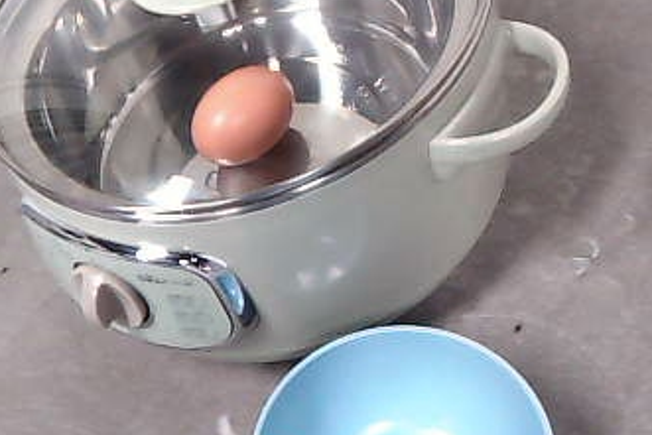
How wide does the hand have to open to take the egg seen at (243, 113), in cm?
5.6 centimeters
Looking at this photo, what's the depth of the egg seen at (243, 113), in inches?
17.2 inches
